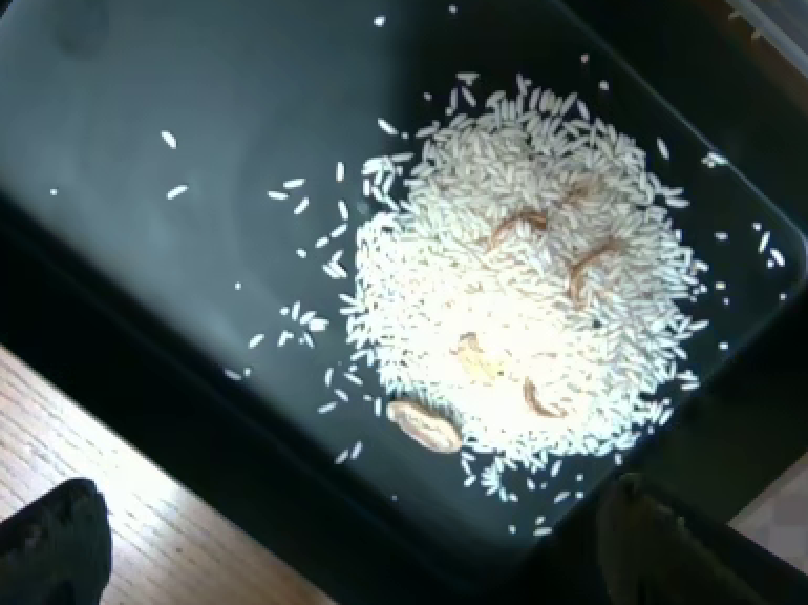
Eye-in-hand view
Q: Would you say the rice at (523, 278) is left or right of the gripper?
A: Right
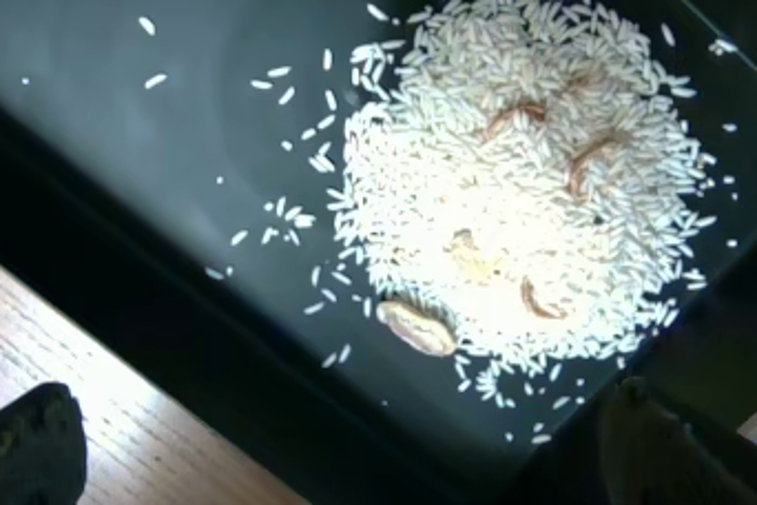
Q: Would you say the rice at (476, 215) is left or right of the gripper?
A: Right
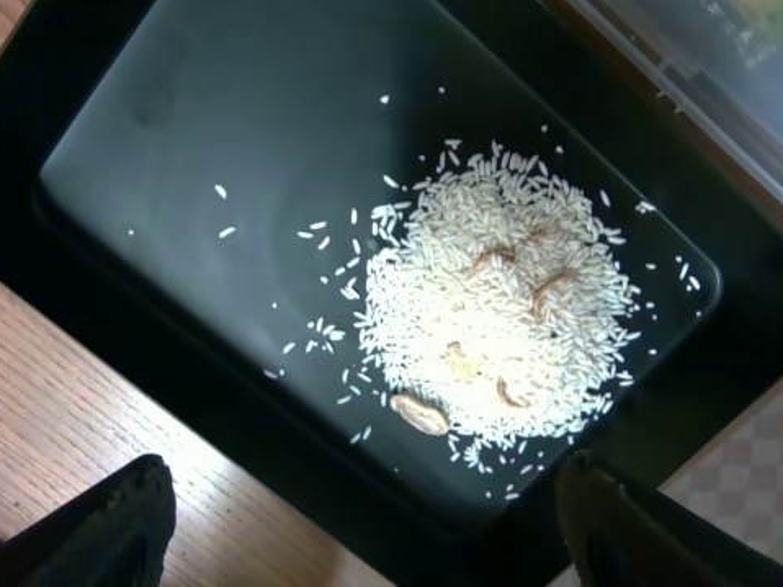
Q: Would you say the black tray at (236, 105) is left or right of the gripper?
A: Left
